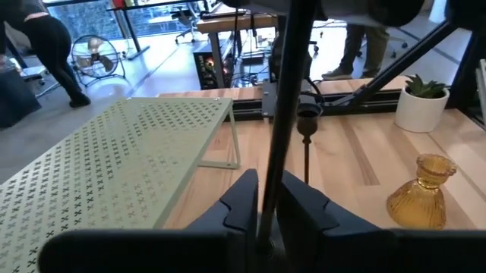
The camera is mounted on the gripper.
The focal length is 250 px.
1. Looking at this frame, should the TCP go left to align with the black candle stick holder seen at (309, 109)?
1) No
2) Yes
1
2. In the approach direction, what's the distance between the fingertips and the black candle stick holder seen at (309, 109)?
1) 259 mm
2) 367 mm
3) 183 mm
3
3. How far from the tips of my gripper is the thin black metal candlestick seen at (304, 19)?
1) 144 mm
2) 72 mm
2
